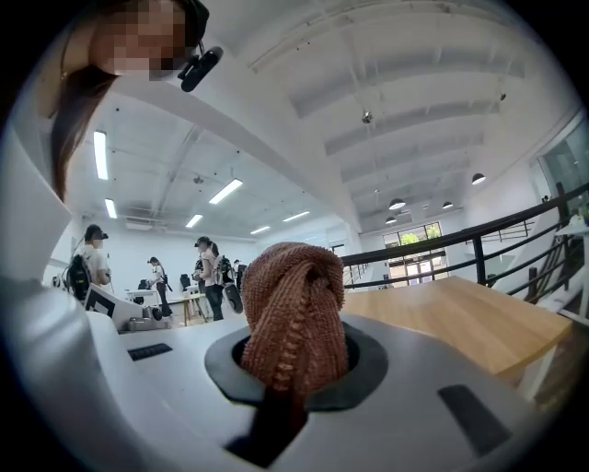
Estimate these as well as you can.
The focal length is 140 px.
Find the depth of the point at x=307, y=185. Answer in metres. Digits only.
2.19
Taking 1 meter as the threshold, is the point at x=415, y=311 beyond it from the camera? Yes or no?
no
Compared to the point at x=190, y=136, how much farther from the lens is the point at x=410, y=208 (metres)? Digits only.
3.97
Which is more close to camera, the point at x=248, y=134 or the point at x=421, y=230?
point at x=248, y=134
